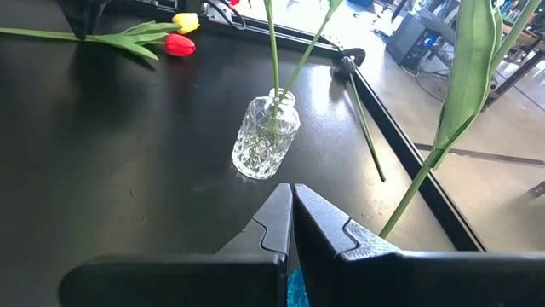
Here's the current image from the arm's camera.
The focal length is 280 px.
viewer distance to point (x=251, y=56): 0.555 m
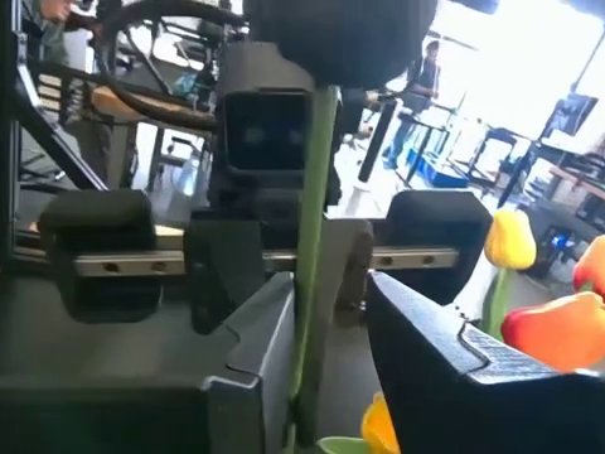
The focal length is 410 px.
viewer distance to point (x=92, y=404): 0.034 m
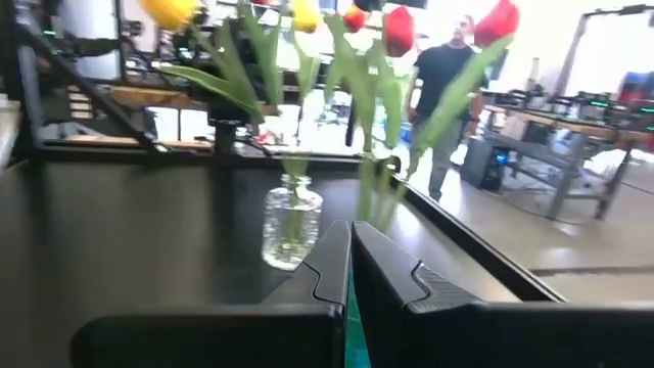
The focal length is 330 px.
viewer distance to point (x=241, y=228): 0.474 m
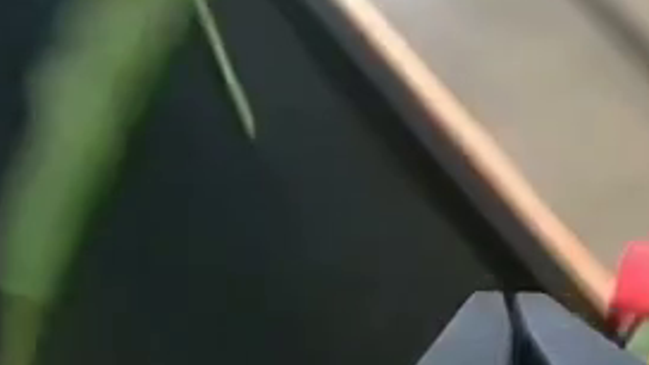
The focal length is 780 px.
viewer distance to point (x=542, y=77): 1.655 m
